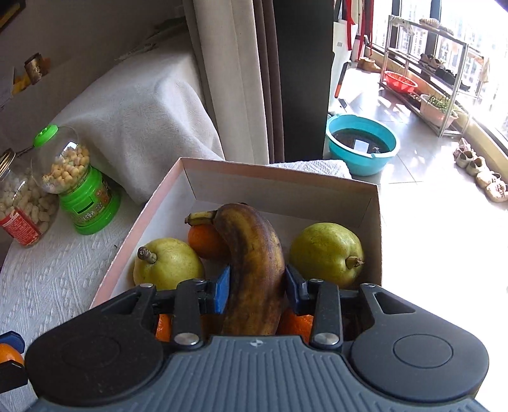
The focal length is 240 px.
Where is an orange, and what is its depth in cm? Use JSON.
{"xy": [203, 238], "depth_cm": 20.1}
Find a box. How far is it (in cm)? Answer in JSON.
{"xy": [293, 199], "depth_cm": 22.5}
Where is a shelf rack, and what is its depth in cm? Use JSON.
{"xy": [415, 109], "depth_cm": 141.5}
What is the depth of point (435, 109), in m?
1.191
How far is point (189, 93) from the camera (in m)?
0.291
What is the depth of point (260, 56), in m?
0.347
